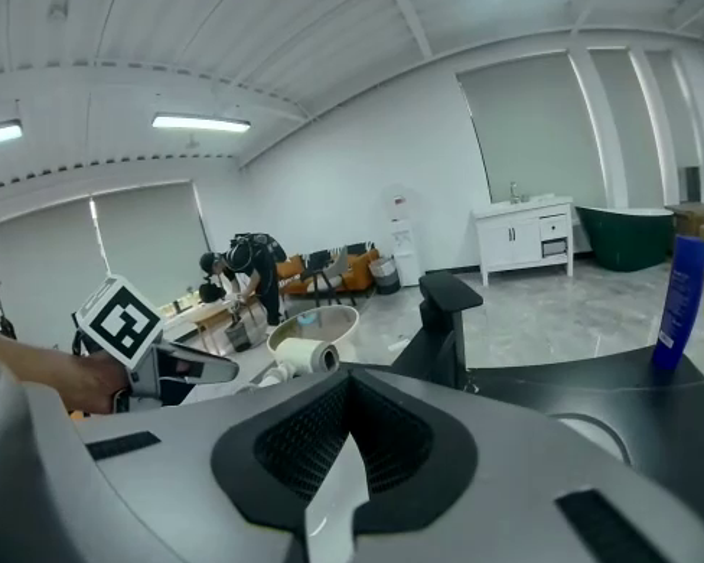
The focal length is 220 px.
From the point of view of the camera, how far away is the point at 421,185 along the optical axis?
2.381 m

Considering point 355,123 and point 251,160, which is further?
point 251,160

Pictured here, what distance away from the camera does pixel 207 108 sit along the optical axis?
1.758m

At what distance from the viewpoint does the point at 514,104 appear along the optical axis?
63.20 inches

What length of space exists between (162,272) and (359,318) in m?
2.962

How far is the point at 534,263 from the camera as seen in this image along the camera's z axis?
68.85 inches

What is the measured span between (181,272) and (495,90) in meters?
4.859

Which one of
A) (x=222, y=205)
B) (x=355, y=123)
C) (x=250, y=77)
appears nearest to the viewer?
(x=250, y=77)

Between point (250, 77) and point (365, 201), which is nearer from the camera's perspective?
point (250, 77)

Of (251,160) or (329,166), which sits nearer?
(329,166)

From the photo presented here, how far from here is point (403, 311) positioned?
2112 mm

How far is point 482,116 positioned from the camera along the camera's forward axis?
1.814 metres

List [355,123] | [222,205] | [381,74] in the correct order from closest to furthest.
1. [381,74]
2. [355,123]
3. [222,205]

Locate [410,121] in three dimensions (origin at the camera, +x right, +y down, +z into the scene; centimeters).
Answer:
(69.1, -187.6, 214.3)

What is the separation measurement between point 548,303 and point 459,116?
2.128 m

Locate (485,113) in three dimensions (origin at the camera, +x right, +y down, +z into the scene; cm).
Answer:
(149.3, -184.8, 178.9)

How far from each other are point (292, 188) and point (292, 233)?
0.732m

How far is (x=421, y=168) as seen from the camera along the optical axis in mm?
2299

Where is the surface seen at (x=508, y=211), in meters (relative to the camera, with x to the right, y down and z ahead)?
(1.461, -0.630, 1.703)

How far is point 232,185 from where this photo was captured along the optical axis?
3.399m

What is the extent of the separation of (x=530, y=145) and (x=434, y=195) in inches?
49.25

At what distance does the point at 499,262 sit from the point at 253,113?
340.3 cm

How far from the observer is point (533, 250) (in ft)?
5.634
